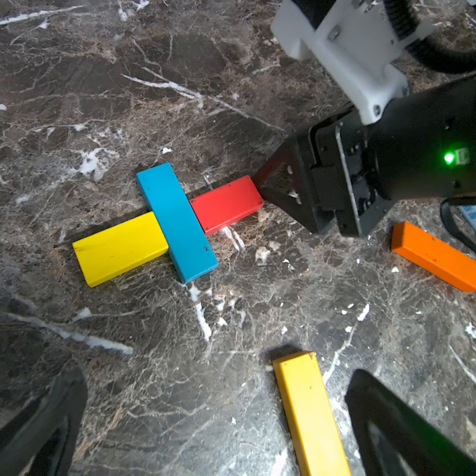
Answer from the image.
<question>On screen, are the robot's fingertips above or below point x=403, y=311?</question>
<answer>below</answer>
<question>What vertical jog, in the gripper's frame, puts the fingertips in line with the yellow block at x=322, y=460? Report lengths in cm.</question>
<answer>11.9 centimeters down</answer>
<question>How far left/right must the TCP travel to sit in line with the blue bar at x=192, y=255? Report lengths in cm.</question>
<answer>1.4 centimeters left</answer>
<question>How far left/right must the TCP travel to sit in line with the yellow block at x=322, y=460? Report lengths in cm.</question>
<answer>7.4 centimeters right</answer>
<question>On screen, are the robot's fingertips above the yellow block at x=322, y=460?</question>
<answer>yes</answer>
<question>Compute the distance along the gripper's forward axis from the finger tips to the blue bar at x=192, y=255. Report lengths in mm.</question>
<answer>109 millimeters</answer>
